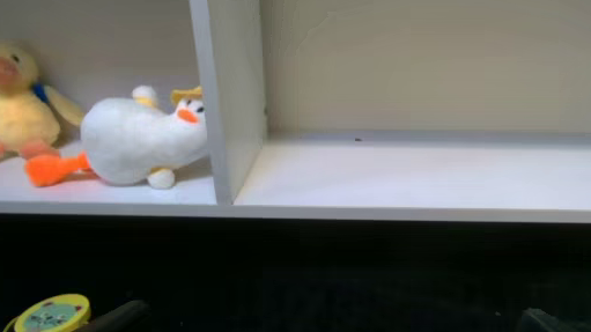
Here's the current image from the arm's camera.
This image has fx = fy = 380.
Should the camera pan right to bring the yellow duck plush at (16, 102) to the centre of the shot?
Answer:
No.
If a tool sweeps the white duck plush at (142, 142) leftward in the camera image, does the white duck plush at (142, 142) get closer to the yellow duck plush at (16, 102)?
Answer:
Yes.
